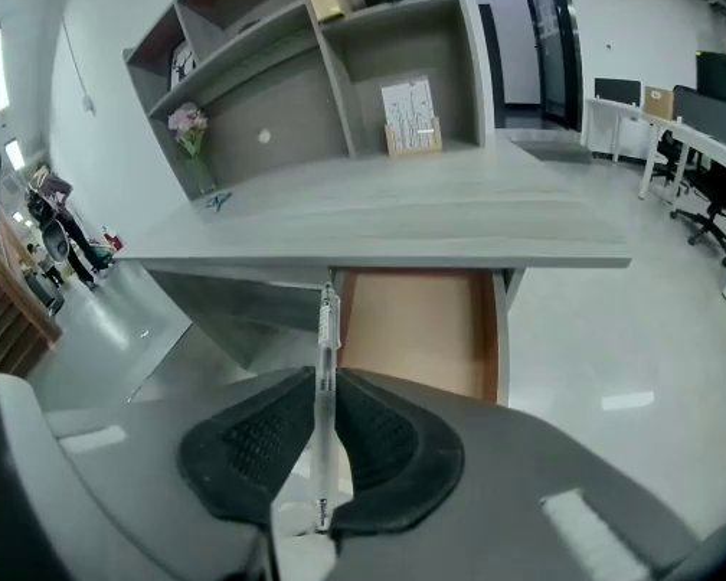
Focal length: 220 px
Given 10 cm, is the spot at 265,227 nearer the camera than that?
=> no
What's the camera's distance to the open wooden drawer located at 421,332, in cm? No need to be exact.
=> around 28 cm
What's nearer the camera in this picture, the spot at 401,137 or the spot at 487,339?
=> the spot at 487,339
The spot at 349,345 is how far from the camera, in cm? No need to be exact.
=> around 30 cm
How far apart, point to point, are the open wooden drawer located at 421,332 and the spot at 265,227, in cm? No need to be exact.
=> around 24 cm
